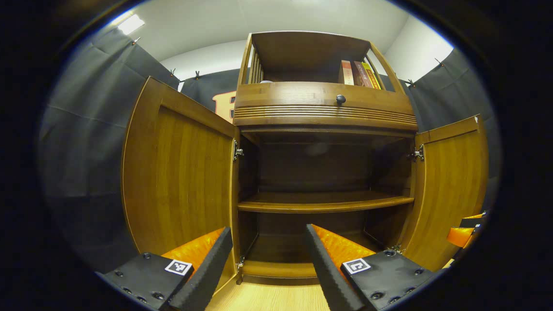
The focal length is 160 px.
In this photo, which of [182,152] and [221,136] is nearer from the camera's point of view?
[182,152]

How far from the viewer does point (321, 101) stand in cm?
38.2

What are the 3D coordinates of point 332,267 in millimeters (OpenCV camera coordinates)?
(38, 81, 69)

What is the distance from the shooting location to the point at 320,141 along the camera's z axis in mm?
644

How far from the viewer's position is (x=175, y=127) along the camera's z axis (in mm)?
181

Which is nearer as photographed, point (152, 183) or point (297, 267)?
point (152, 183)

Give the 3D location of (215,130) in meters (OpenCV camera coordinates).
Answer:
(-0.121, -0.056, 0.286)

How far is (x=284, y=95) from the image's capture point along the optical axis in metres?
0.40

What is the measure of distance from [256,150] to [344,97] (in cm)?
41.1

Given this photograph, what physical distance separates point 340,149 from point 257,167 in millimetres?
394

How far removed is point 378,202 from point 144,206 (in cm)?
52.0

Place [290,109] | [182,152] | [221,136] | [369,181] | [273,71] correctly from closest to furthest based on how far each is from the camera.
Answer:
[182,152] → [221,136] → [290,109] → [369,181] → [273,71]

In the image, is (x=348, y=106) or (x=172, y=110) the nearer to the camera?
(x=172, y=110)

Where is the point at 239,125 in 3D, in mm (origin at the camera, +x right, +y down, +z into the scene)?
(-95, -88, 384)

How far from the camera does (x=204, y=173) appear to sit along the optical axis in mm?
252

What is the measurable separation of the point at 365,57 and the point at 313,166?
2.371ft

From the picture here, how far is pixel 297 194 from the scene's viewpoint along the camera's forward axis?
607 millimetres

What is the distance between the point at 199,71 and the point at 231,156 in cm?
122.5

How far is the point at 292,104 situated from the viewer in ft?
1.27

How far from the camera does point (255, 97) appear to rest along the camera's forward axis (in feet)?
1.31

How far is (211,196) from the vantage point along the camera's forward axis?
26.9 centimetres

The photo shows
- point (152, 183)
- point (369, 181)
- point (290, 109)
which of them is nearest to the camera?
point (152, 183)

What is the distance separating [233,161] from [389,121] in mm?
451
